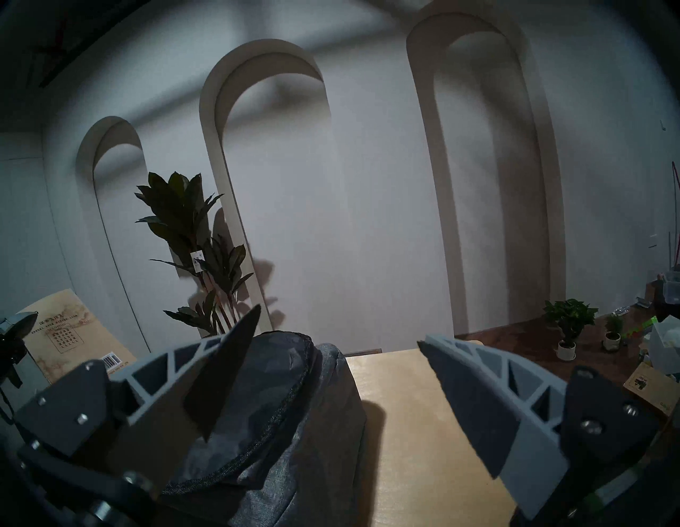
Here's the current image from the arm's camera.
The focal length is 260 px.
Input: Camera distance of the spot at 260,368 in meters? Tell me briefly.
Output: 0.33 metres from the camera.
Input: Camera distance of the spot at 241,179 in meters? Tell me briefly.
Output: 1.74 metres from the camera.
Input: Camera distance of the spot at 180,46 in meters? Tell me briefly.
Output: 1.37 metres from the camera.
